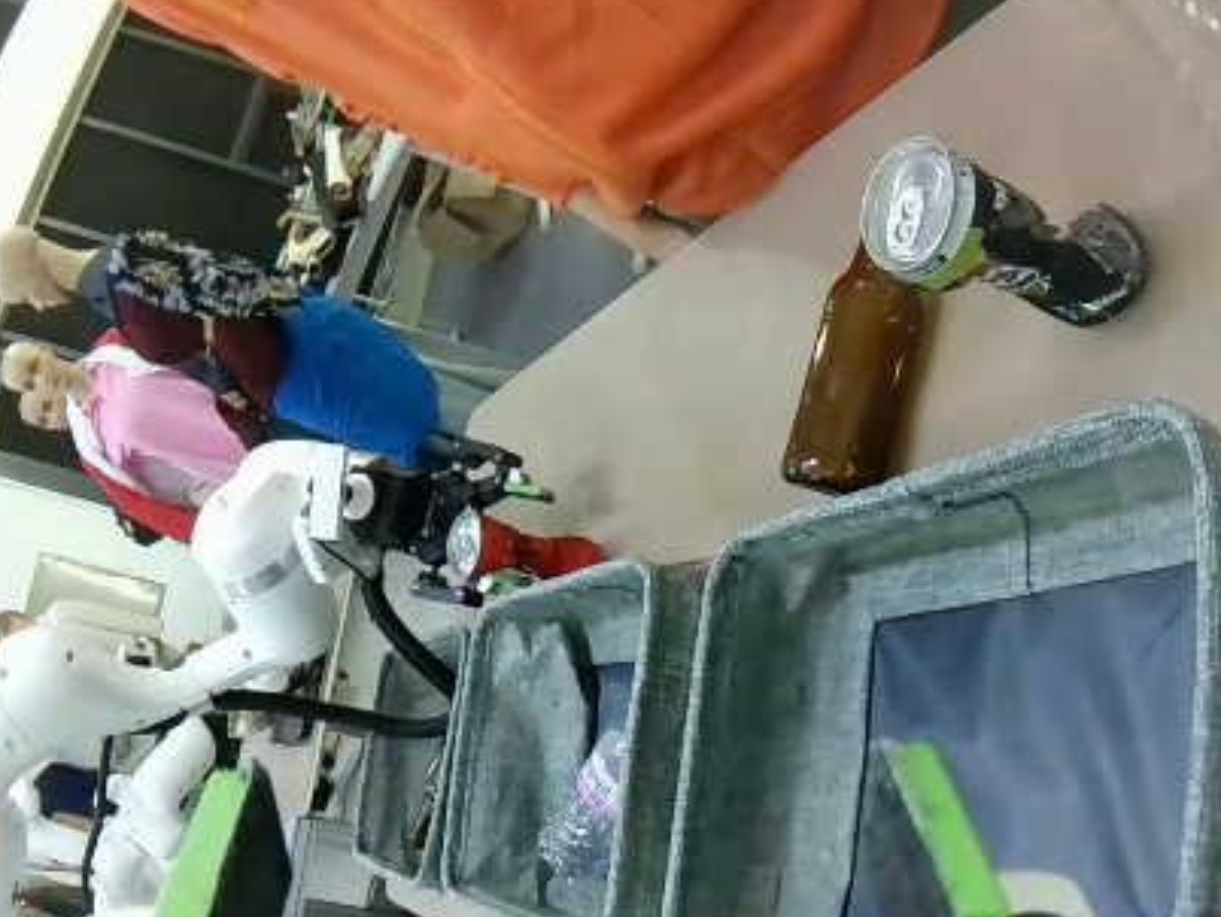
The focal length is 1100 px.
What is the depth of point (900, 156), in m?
0.409
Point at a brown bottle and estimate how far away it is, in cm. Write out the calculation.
Pixel: (864, 359)
Edges: (812, 361), (908, 388)
Size in pixels = sqrt((908 - 812)^2 + (388 - 361)^2) = 100 px
Physical size ≈ 5.4 cm
Distance = focal length * physical size / size in pixels = 1100 * 5.4 / 100 = 59.4 cm
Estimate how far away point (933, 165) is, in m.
0.395
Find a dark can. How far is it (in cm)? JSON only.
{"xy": [946, 226], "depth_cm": 38.9}
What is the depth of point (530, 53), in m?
0.722
